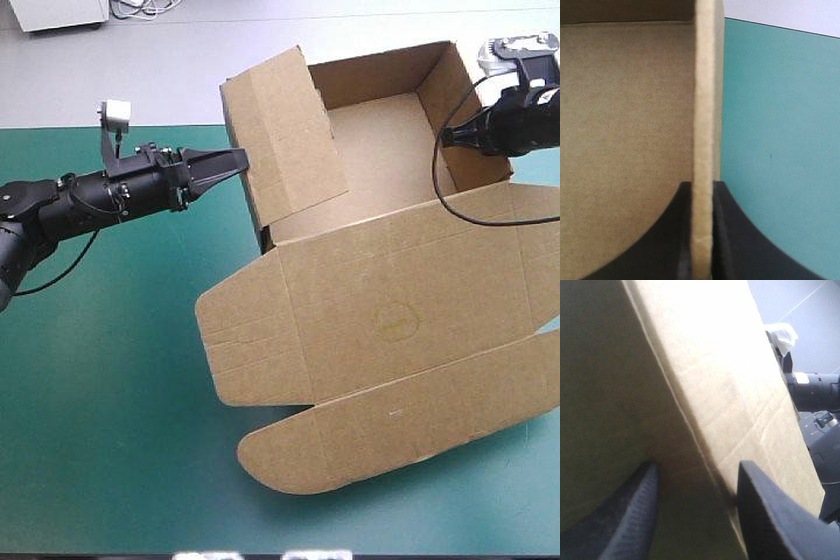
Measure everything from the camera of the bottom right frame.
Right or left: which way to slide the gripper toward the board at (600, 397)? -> left
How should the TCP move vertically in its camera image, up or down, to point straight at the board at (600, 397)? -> Move the hand up.
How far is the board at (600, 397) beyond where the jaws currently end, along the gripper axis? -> Looks like 0.3 in.
